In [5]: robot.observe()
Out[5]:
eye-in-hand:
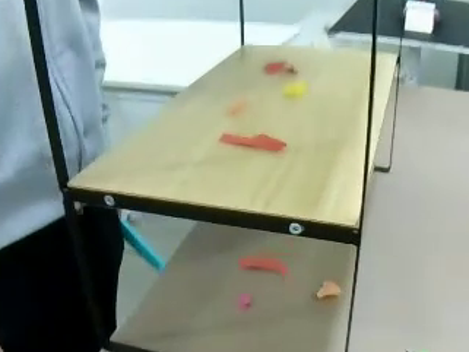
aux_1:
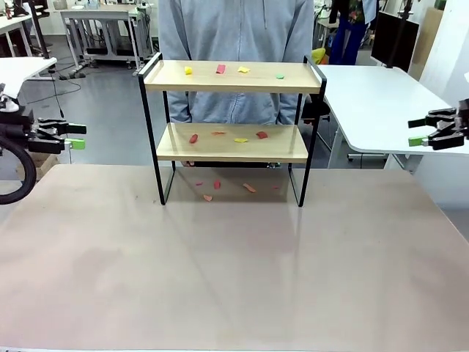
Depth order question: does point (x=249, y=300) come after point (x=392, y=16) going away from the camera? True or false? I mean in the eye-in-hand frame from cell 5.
false
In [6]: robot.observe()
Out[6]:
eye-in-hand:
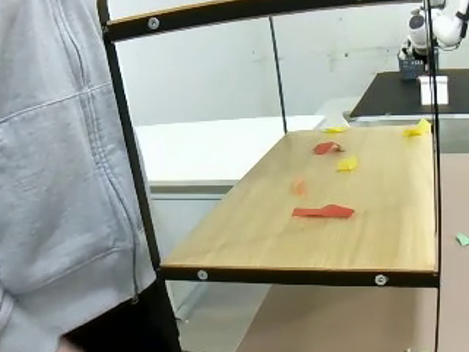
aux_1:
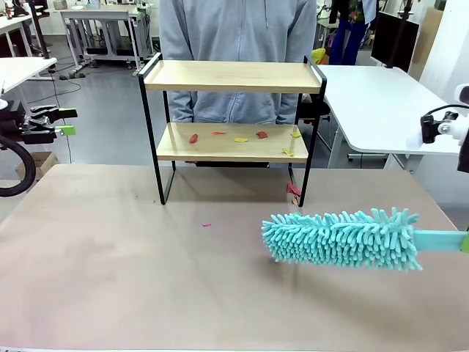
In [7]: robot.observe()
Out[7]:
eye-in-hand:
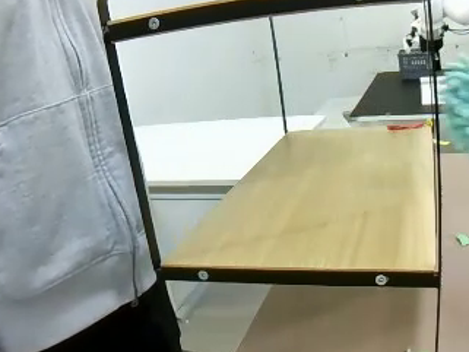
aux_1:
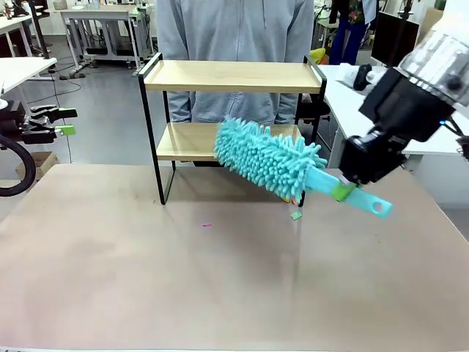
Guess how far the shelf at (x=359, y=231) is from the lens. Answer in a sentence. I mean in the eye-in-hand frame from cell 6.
Measured from the camera, the shelf at (x=359, y=231) is 15.4 inches away.
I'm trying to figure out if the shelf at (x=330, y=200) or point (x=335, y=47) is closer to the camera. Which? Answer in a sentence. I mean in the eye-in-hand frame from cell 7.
The shelf at (x=330, y=200) and point (x=335, y=47) differ in depth, and the closer of them is the shelf at (x=330, y=200).
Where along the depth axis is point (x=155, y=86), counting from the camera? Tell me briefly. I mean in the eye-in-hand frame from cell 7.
The depth of point (x=155, y=86) is 88.9 inches.
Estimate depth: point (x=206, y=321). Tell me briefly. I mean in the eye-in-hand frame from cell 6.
From the lens, point (x=206, y=321) is about 17.4 inches away.
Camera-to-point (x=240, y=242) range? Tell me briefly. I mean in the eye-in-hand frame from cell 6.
Point (x=240, y=242) lies at roughly 15.8 inches from the camera.
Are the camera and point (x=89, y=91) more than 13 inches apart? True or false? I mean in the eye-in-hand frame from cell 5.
true
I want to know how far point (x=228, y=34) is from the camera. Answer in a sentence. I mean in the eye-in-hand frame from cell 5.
From where the picture was taken, point (x=228, y=34) is about 56.2 inches away.
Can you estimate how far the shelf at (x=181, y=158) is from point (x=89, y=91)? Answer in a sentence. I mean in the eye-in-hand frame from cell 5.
As the crow flies, point (x=89, y=91) to the shelf at (x=181, y=158) is 12.8 inches.
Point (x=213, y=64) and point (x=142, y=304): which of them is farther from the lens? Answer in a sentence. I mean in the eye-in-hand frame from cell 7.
Out of point (x=213, y=64) and point (x=142, y=304), the one further from the camera is point (x=213, y=64).
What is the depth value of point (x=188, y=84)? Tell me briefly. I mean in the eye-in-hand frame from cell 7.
The camera's distance to point (x=188, y=84) comes out to 101.5 inches.
